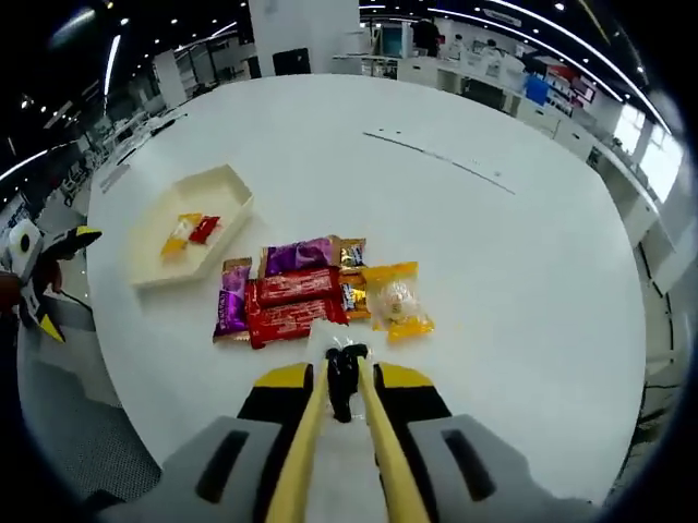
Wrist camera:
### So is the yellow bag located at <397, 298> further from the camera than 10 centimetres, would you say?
Yes.

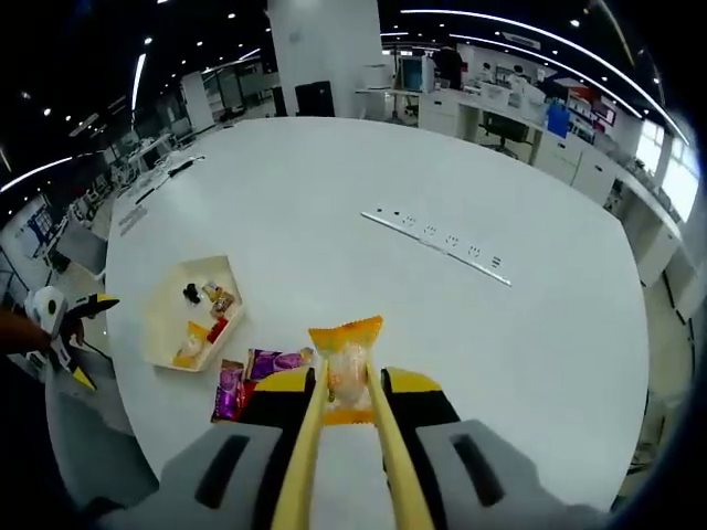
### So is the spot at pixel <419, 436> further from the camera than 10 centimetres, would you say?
No.

